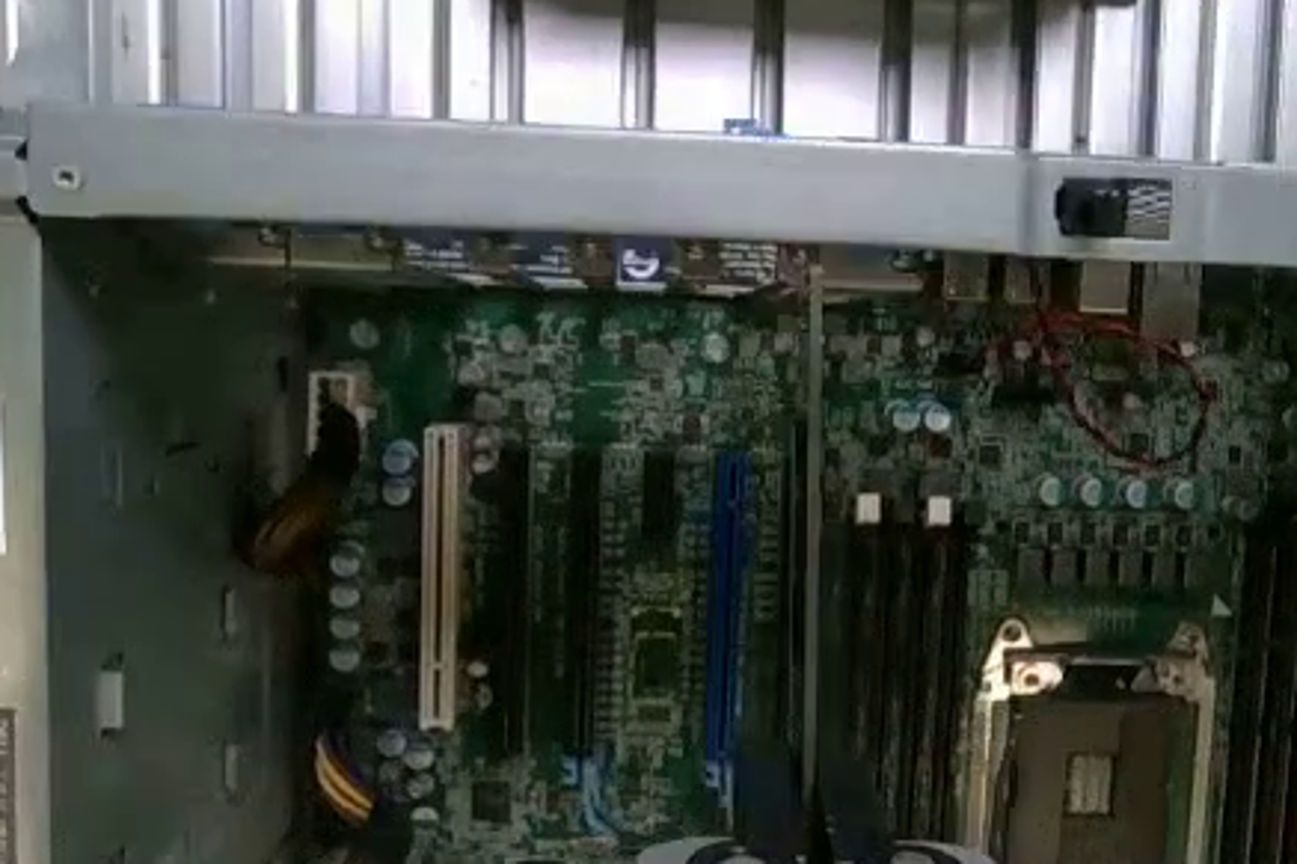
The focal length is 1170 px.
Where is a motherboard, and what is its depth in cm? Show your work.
Pixel: (565, 604)
Endpoints: (319, 587), (1242, 570)
Span in the image = √((1242 − 319)² + (587 − 570)²) = 923 px
Real span ≈ 27.7 cm
Distance from the camera = focal length × real span ÷ span in the image = 1170 × 27.7 ÷ 923 = 35.1 cm
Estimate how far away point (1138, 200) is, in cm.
19.3
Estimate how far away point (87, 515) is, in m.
0.204
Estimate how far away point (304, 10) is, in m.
0.341
